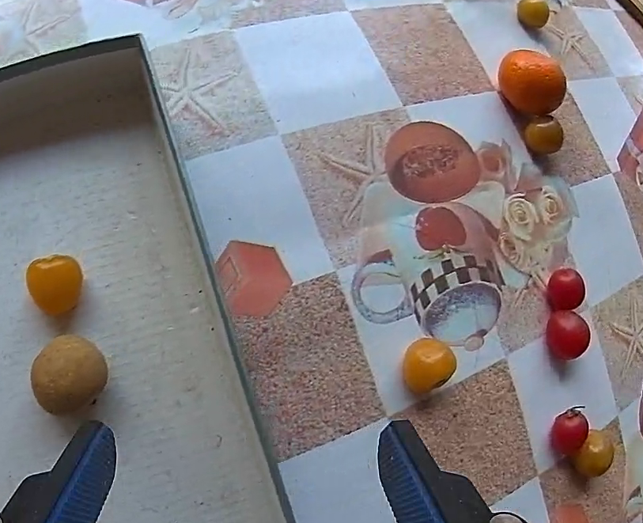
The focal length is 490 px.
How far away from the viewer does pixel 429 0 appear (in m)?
0.256

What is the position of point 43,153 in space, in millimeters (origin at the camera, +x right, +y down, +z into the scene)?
(-113, -47, 176)

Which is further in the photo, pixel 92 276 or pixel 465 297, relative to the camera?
pixel 465 297

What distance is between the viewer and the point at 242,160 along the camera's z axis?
0.201 meters

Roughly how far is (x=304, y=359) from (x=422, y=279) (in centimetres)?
6.3

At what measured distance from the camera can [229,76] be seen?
210 millimetres

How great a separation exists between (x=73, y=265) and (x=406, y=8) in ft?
0.724

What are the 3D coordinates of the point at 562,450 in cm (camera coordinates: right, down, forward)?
(11.9, 8.6, 20.1)

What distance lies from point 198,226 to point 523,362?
0.523 feet

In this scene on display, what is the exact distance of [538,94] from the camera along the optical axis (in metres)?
0.226

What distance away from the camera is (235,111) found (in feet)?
0.675

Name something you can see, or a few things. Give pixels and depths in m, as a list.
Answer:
- yellow tomato (54, 282): 0.150 m
- tan longan (69, 373): 0.138 m

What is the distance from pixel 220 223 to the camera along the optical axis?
192mm

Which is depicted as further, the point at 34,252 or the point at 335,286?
the point at 335,286

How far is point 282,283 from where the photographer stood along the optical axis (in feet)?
0.633

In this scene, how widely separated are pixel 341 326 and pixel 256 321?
34mm

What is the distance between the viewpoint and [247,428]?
172 millimetres

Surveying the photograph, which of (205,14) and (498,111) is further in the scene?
(498,111)
